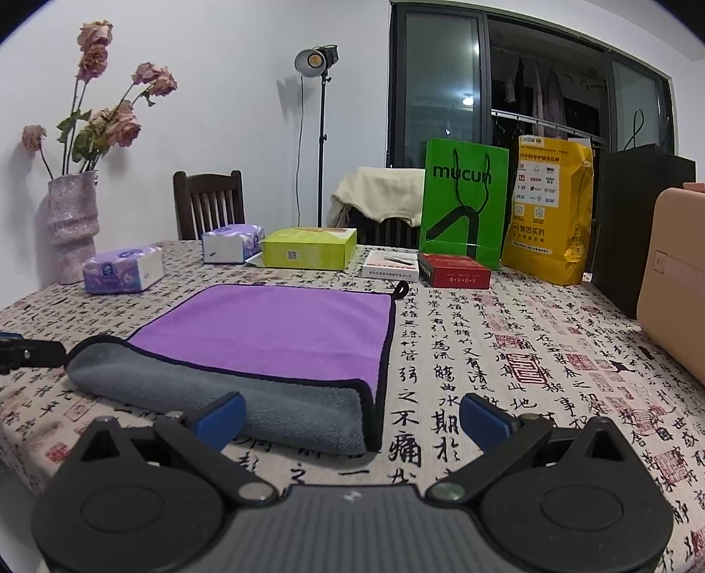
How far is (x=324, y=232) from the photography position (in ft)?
2.265

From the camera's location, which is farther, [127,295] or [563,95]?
[563,95]

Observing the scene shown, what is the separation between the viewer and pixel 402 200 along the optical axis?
4.829ft

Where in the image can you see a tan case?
(674, 273)

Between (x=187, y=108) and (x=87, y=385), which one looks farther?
(x=187, y=108)

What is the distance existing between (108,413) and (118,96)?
940 millimetres

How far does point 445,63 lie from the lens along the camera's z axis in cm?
169.1

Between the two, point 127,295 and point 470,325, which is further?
point 127,295

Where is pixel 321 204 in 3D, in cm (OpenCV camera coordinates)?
(-20.6, -69.4, 193.7)

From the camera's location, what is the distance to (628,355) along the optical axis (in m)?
0.313

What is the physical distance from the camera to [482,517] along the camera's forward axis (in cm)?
4.6

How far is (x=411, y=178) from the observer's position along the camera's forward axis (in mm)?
1441

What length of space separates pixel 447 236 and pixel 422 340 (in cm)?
38.9

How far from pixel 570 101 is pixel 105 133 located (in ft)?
13.674

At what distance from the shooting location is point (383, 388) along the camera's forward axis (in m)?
0.265

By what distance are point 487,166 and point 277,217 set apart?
141.9cm

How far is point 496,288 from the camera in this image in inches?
21.77

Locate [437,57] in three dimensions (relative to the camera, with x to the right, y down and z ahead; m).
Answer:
(0.574, -1.795, 1.683)
